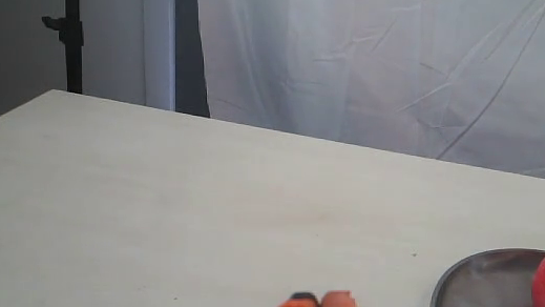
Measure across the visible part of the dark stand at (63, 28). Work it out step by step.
Real span ≈ 5.3 cm
Opposite edges: (50, 29), (82, 27)
Span in pixels = √((82 - 50)² + (29 - 27)²) = 32 px
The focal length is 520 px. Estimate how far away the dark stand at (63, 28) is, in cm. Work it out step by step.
Depth = focal length · real span / span in pixels = 520 · 5.3 / 32 = 86.1 cm
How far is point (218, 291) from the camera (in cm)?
41.6
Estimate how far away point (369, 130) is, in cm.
84.7
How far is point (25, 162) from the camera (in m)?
0.551
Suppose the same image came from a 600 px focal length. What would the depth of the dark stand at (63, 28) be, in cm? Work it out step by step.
Depth = focal length · real span / span in pixels = 600 · 5.3 / 32 = 99.4 cm
